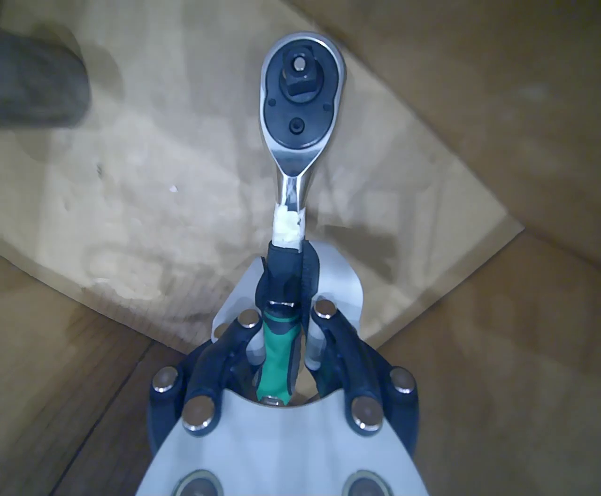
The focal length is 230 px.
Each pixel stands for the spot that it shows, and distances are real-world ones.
What distance is there between the spot at (x=164, y=395) and the spot at (x=69, y=476)? Use a full sentence.
Answer:
The real-world distance between the spot at (x=164, y=395) and the spot at (x=69, y=476) is approximately 12.8 centimetres.
how far apart the spot at (x=228, y=379) and the spot at (x=57, y=351)
Use a full sentence.
Answer:
The distance separating the spot at (x=228, y=379) and the spot at (x=57, y=351) is roughly 16.2 centimetres.
How far is the spot at (x=330, y=327) from me, looking through this camera? Tell me briefly.
Answer:
The camera depth at the spot at (x=330, y=327) is 8.4 centimetres.
Check if the spot at (x=222, y=342) is closer to camera than the spot at (x=74, y=302). (yes/no)
Answer:
yes
